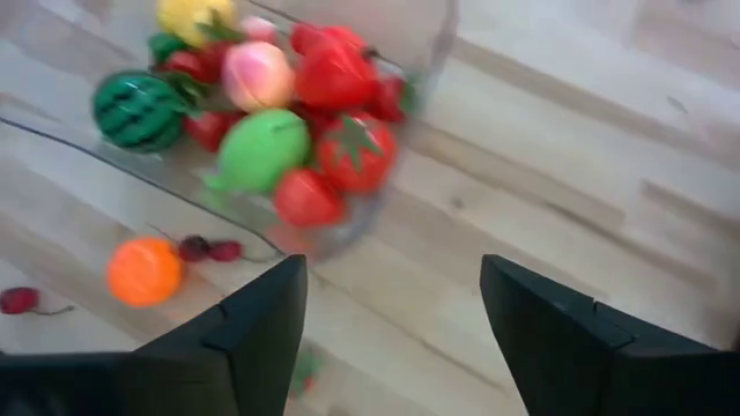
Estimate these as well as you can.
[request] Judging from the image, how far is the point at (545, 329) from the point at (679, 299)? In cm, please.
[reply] approximately 26.1 cm
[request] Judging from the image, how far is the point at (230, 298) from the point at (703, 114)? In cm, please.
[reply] approximately 34.7 cm
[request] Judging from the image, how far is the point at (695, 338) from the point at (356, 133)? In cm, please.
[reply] approximately 27.1 cm
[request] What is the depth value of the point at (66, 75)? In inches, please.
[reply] approximately 13.4 in
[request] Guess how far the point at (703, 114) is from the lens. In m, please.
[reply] approximately 0.273 m
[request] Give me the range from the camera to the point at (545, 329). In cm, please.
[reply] approximately 7.7 cm
